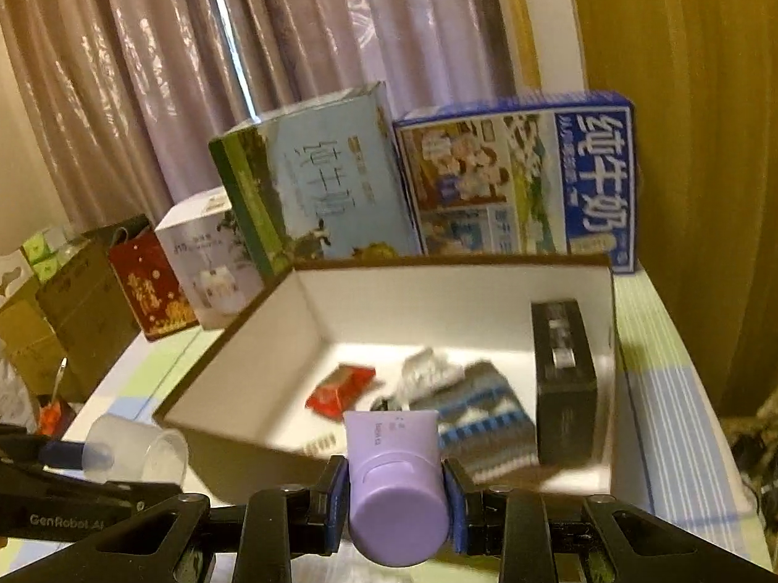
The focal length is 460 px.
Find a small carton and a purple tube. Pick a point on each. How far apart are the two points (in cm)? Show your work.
Small carton: at (201, 241), depth ≈ 55.9 cm
Purple tube: at (400, 514), depth ≈ 11.0 cm
Gap in the image plane ≈ 32.0 cm
Depth gap = 55.9 − 11.0 = 44.9 cm
Distance = √(gap in the image plane² + depth gap²) = √(32.0² + 44.9²) = 55.1 cm
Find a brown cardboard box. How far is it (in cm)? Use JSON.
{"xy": [81, 319], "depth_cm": 110.9}
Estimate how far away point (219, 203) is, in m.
0.544
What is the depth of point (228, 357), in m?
0.417
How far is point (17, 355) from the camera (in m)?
0.993
